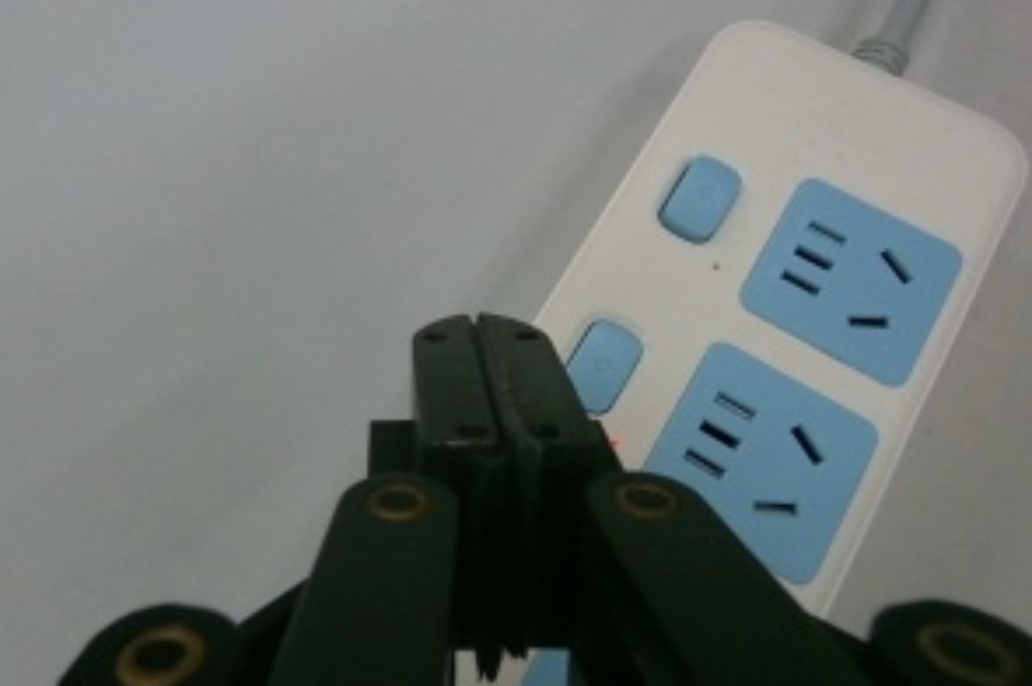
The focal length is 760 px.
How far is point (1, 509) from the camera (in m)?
0.175
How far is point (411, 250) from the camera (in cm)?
19.2
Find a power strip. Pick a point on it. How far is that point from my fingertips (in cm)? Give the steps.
Where the fingertips would meet: pixel (477, 376), depth ~ 11.4 cm
Power strip: pixel (753, 309), depth ~ 15.1 cm
Forward = object depth - fingertip depth = 15.1 - 11.4 = 3.7 cm
Right of the fingertips ~ 5.8 cm
Down from the fingertips ~ -1.1 cm
Distance = sqrt(forward**2 + right**2 + down**2) = sqrt(3.7**2 + 5.8**2 + (-1.1)**2) = 7.0 cm
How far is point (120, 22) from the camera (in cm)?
22.0
